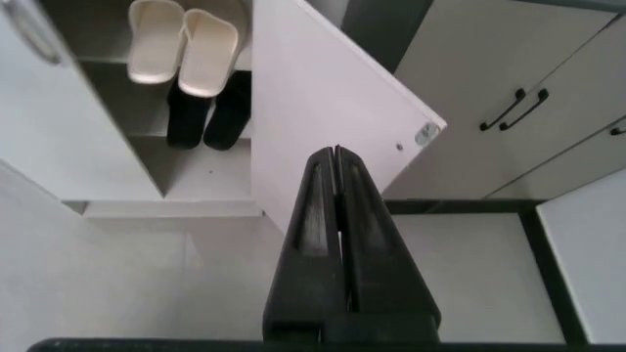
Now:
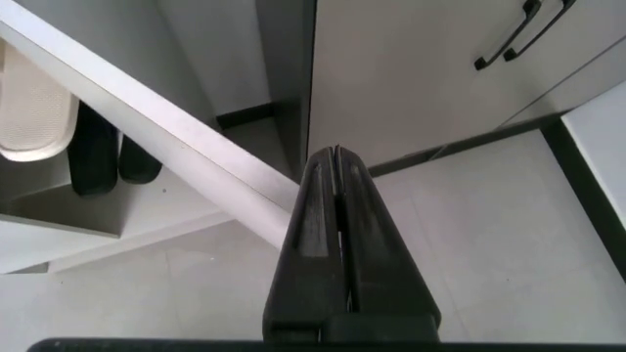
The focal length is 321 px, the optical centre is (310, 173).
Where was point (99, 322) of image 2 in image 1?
[109, 272]
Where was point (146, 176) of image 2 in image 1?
[221, 145]
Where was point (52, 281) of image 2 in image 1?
[83, 223]
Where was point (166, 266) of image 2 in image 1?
[183, 240]
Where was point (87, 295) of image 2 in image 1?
[108, 245]
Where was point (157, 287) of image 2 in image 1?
[170, 256]
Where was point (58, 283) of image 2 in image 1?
[87, 227]
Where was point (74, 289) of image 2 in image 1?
[99, 237]
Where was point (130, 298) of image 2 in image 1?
[143, 259]
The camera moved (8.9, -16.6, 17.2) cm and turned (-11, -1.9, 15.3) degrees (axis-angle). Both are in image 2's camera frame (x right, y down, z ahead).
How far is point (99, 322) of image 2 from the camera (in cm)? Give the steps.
Match in image 1: (109, 272)
Lens distortion: small
Without the rotation = (109, 272) rotated by (11, 1.9, -15.3) degrees = (156, 251)
Parallax in y = 251 - 322 = -71 px
Pixels from centre = 251 - 173 = 78 px
Depth = (focal length * move down - pixels from centre * move ahead) / parallax = (321 * (-16.6) - 78 * 17.2) / (-71) = (-5328.6 - 1341.6) / (-71) = -6670.2 / (-71) = 93.9 cm
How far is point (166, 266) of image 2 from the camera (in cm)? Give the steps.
Match in image 1: (183, 240)
Lens distortion: small
Without the rotation = (183, 240) rotated by (11, 1.9, -15.3) degrees = (212, 206)
Parallax in y = 206 - 266 = -60 px
Pixels from centre = 206 - 173 = 33 px
Depth = (focal length * move down - pixels from centre * move ahead) / parallax = (321 * (-16.6) - 33 * 17.2) / (-60) = (-5328.6 - 567.6) / (-60) = -5896.2 / (-60) = 98.3 cm
